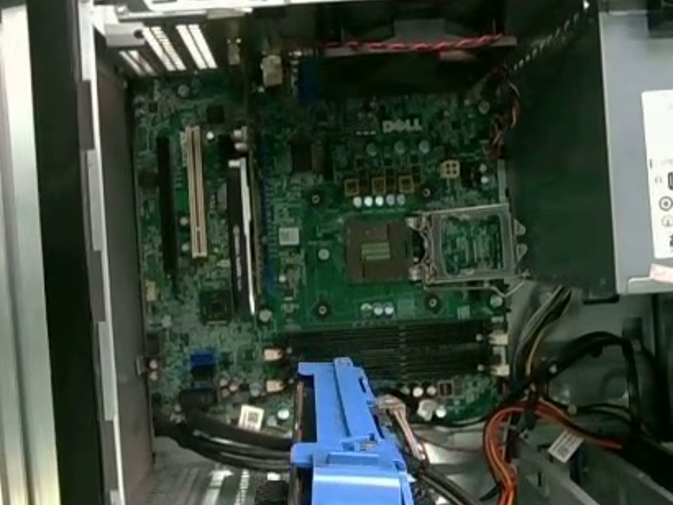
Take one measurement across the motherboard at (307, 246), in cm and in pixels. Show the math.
Real size ≈ 24.5 cm
Edges: (141, 256), (513, 235)
Size in the image = √((513 - 141)² + (256 - 235)²) = 373 px
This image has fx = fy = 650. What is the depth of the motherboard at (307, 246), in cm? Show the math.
Distance = focal length × real size / size in the image = 650 × 24.5 / 373 = 42.7 cm
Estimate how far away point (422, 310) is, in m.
0.440
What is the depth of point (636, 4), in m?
0.299
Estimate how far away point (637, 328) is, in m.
0.449
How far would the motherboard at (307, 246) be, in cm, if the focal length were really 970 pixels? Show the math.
Distance = focal length × real size / size in the image = 970 × 24.5 / 373 = 63.7 cm
